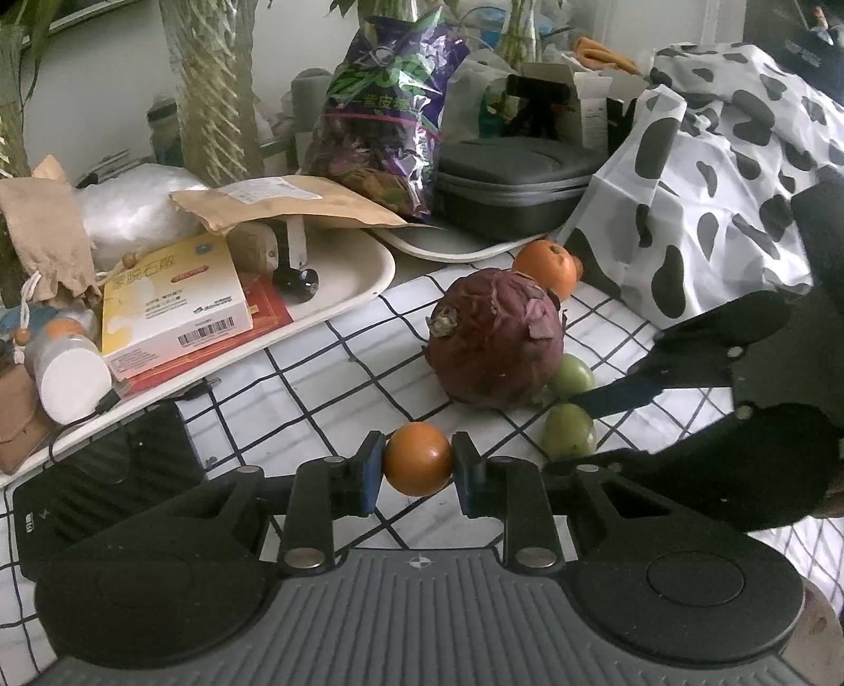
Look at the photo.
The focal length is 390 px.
### What depth would a depth sensor at the camera report for the cow-print cloth located at (x=684, y=225)? In inches, please. A rough figure will do.
11

### Compared to 6 inches, is the dark red dragon fruit located at (x=494, y=351) wider? Return a boolean.
False

### Distance from camera: which is greater, the dark red dragon fruit located at (x=494, y=351) or the cluttered white tray located at (x=356, y=267)?
cluttered white tray

